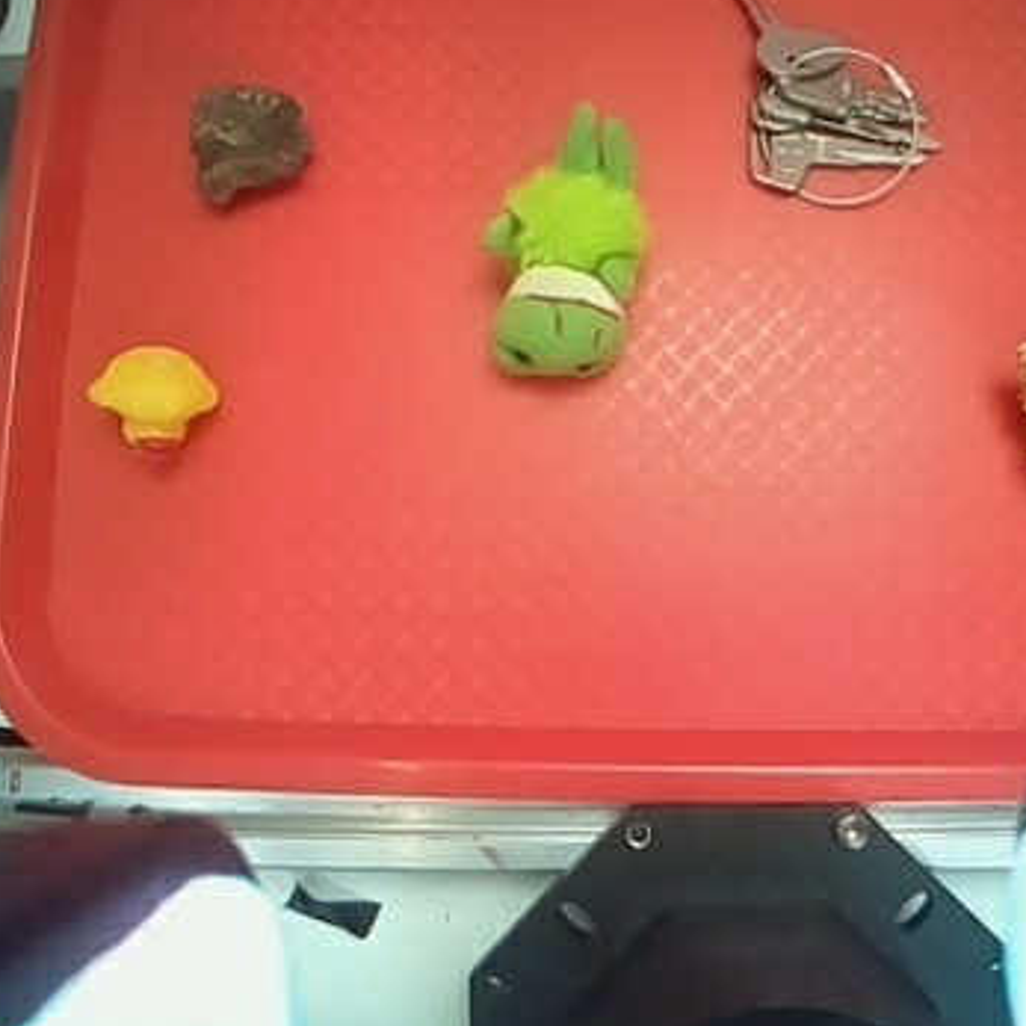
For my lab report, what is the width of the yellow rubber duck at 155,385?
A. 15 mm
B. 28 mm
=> B
